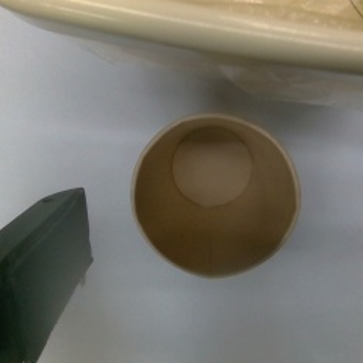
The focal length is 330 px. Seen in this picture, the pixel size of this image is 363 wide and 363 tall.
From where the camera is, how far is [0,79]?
21.6cm

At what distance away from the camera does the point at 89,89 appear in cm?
21.3

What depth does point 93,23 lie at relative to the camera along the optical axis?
6.9 centimetres

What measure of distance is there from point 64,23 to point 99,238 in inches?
7.19

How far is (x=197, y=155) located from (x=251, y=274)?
9.5cm

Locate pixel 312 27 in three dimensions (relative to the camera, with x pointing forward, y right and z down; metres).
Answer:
(0.063, 0.026, -0.030)

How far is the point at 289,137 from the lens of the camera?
20.9 cm

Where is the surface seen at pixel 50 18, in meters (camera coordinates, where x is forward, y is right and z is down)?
(0.070, -0.027, -0.034)

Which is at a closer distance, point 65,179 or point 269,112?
point 269,112

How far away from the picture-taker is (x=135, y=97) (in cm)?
21.1

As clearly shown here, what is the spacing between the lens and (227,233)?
0.183m

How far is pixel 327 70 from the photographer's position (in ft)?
0.220

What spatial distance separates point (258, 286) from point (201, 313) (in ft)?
0.153

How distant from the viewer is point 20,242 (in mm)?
66

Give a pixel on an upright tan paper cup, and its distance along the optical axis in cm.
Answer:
(215, 196), 21.9 cm

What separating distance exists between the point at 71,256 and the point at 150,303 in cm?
17.5

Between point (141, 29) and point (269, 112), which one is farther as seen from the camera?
point (269, 112)
